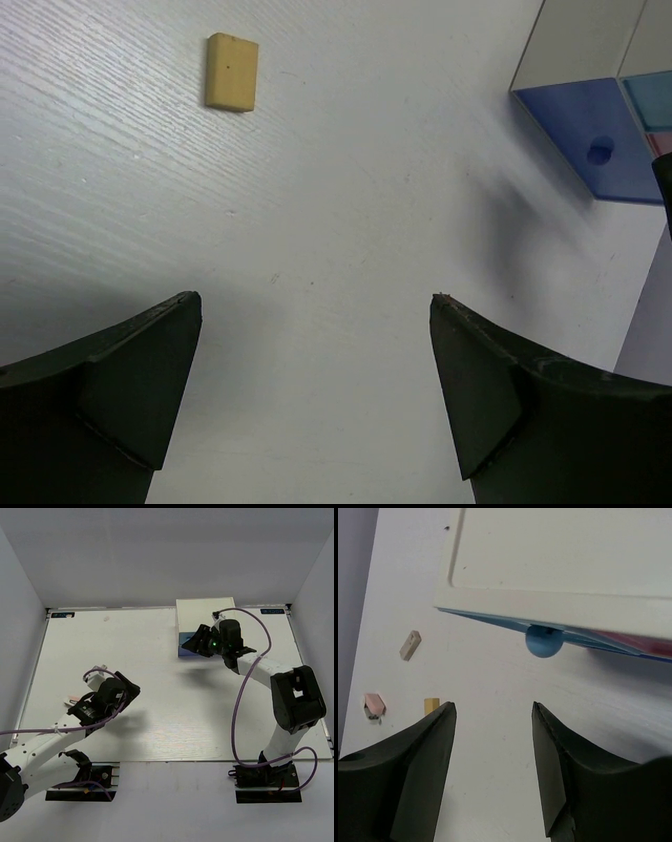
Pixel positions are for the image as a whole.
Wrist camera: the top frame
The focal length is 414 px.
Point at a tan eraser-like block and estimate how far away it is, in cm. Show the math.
Location: (231, 70)
Opposite edges: (230, 110), (233, 36)
Span in pixels = sqrt((233 - 230)**2 + (110 - 36)**2) = 74 px
Real span ~ 3.4 cm
Distance from the camera = focal length * real span / span in pixels = 414 * 3.4 / 74 = 19.0 cm
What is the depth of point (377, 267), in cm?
29.7
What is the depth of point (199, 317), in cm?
14.8
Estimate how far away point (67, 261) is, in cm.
18.3
